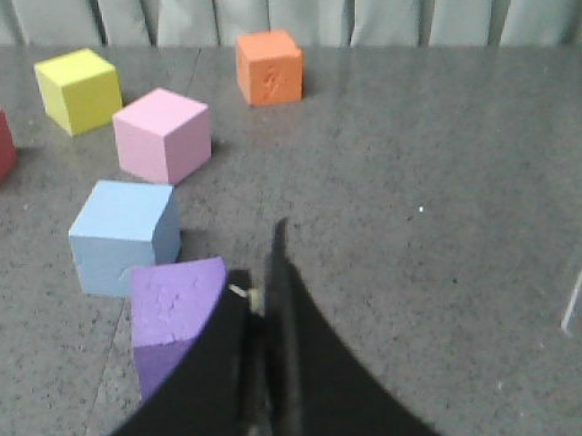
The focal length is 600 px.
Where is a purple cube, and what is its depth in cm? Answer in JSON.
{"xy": [174, 296], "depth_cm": 36.2}
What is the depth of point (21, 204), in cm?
52.7
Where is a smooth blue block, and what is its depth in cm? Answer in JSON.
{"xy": [125, 229], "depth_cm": 41.1}
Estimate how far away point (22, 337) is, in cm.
41.2
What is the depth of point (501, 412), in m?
0.36
